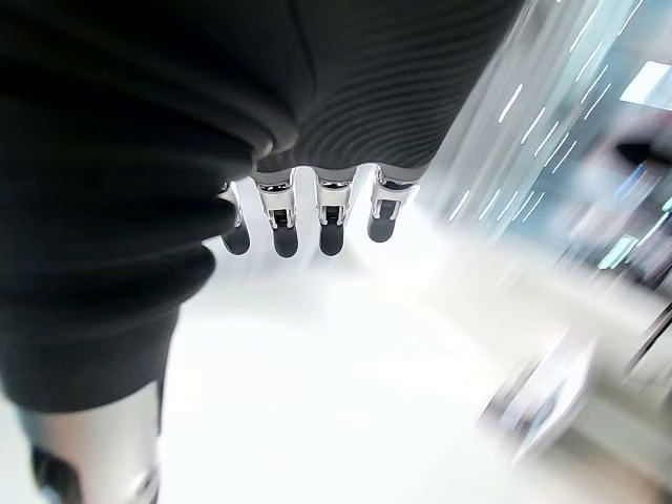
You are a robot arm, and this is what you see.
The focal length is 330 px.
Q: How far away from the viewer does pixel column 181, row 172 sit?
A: Roughly 0.047 m.
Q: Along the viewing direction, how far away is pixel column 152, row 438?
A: Roughly 0.065 m.
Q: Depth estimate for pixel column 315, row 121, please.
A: Roughly 0.061 m.
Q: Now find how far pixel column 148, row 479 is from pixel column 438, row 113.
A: Roughly 0.089 m.
